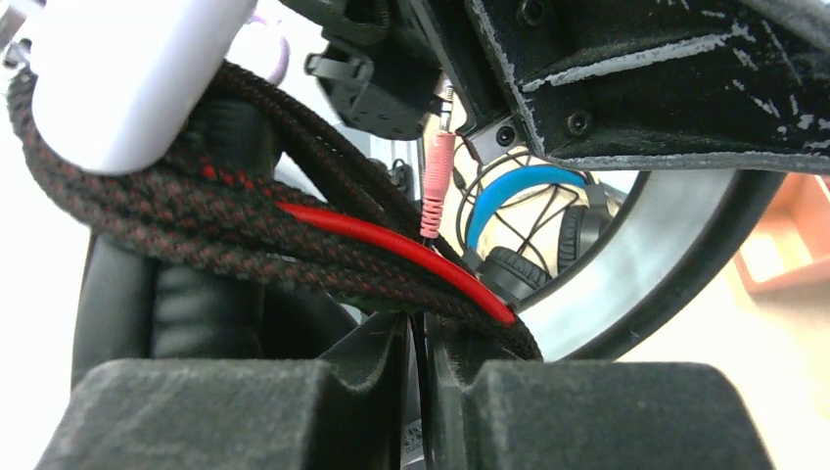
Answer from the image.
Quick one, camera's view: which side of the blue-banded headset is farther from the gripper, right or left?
Right.
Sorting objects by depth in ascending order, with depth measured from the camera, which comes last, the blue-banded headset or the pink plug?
The blue-banded headset.
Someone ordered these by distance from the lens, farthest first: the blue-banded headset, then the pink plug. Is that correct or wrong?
Correct.
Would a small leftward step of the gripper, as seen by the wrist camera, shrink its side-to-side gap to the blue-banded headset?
No.
